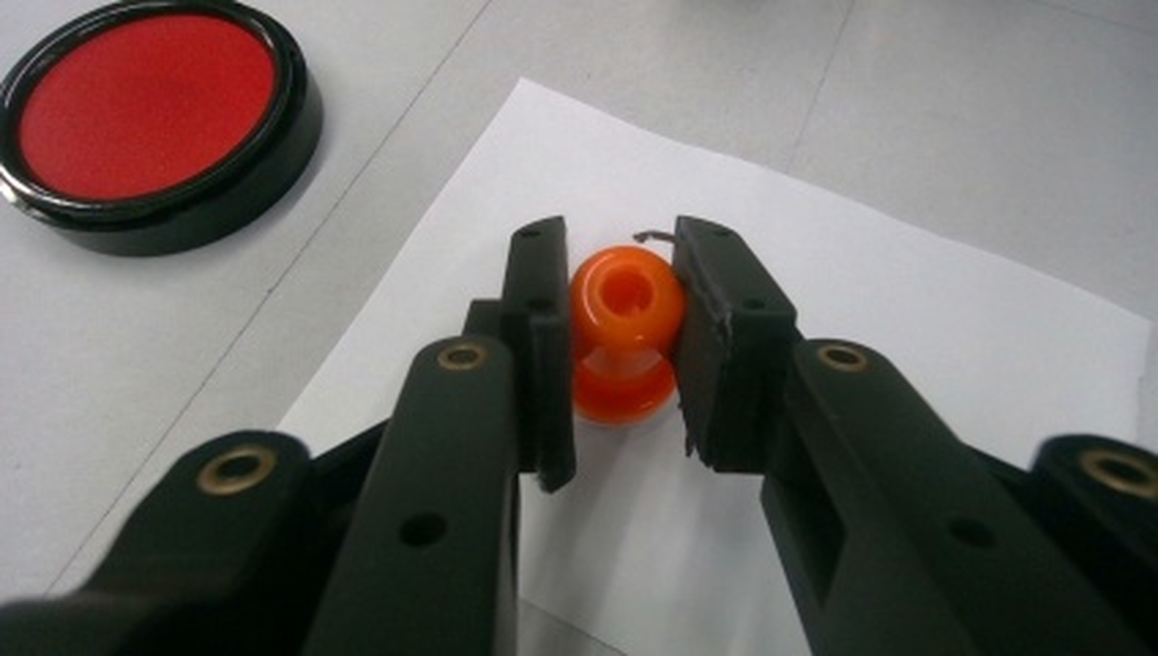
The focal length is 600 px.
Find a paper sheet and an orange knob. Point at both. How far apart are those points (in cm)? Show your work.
Paper sheet: pixel (648, 553), depth ≈ 10.5 cm
Orange knob: pixel (624, 285), depth ≈ 10.4 cm
Gap across the image ≈ 4.8 cm
Depth gap = 10.5 − 10.4 = 0.1 cm
Straight-line distance = √(gap across the image² + depth gap²) = √(4.8² + 0.1²) = 4.8 cm
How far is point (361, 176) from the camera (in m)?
0.139
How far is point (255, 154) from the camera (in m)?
0.127
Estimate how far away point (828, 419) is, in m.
0.065
